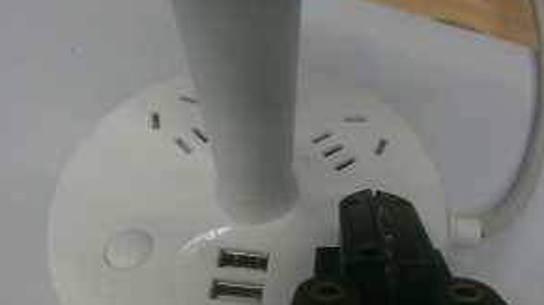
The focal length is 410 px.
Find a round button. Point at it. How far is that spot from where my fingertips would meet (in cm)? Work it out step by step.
Where the fingertips would meet: at (364, 231), depth ≈ 11.2 cm
Round button: at (128, 247), depth ≈ 10.8 cm
Ahead = object depth - fingertip depth = 10.8 - 11.2 = -0.4 cm
Right of the fingertips ≈ -6.3 cm
Down from the fingertips ≈ 0.4 cm
Straight-line distance = √(ahead² + right² + down²) = √((-0.4)² + (-6.3)² + 0.4²) = 6.3 cm
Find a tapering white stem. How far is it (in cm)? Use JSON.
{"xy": [242, 87], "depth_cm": 7.7}
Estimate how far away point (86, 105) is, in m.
0.17
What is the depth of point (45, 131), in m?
0.16
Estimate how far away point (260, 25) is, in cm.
6.7
